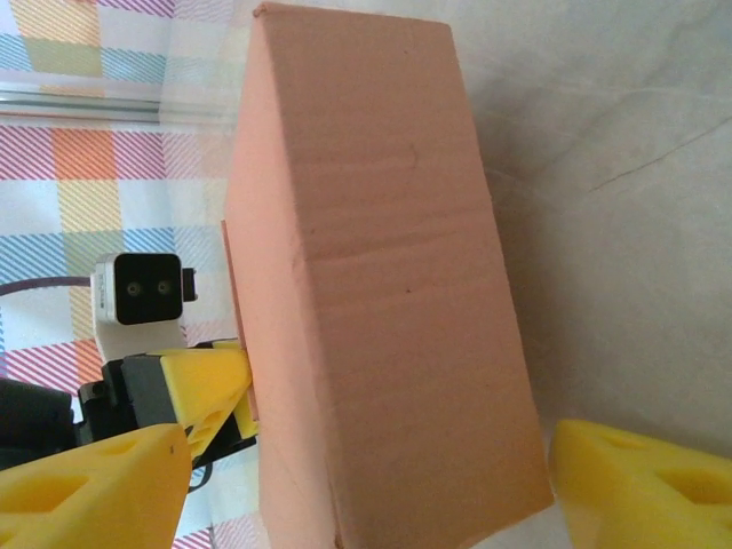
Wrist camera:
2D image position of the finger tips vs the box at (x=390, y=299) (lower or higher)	lower
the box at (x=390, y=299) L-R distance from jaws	right: 4 millimetres
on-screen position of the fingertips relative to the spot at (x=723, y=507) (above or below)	above
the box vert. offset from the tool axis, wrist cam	up: 34 millimetres
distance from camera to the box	78 millimetres
